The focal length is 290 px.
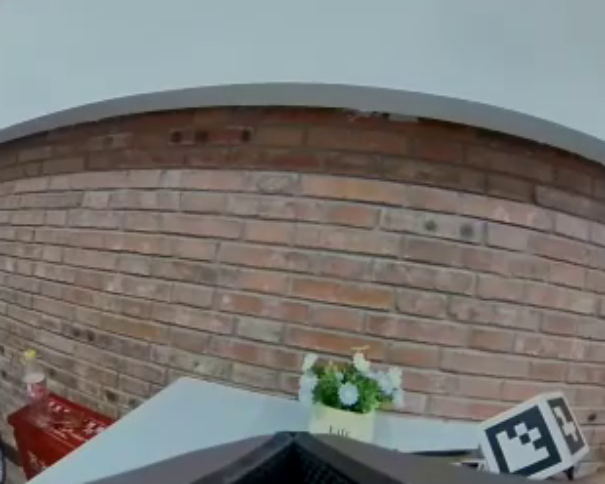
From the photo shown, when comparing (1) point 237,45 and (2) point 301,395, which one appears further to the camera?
(1) point 237,45

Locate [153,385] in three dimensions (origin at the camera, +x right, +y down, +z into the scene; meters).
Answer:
(-0.418, 0.392, 0.695)

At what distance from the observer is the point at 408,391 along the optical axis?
0.61 metres

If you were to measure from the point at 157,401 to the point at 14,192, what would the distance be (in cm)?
98.3

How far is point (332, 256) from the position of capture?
2.158ft

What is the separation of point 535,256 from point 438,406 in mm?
420

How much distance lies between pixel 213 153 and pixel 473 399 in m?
0.87

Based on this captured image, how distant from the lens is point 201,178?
2.346 feet

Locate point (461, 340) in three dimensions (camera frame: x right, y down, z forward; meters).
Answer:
(0.366, 0.213, 0.603)

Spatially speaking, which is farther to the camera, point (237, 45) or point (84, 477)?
point (237, 45)

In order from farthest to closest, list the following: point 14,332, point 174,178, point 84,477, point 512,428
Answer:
point 14,332
point 174,178
point 84,477
point 512,428

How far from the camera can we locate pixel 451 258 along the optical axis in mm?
622

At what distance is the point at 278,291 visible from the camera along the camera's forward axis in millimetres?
668

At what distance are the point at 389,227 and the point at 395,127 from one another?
0.23m

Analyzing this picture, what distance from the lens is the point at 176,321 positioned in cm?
69.8

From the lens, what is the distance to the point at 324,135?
679mm

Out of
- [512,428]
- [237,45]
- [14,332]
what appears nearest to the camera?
[512,428]

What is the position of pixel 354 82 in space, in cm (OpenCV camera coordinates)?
(9.8, -30.1, 53.4)

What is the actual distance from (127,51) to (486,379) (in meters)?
1.17

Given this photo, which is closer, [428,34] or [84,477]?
[84,477]

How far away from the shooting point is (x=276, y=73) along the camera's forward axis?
21.86 inches

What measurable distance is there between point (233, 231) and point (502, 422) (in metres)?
0.63

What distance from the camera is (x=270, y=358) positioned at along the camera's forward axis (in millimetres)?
658
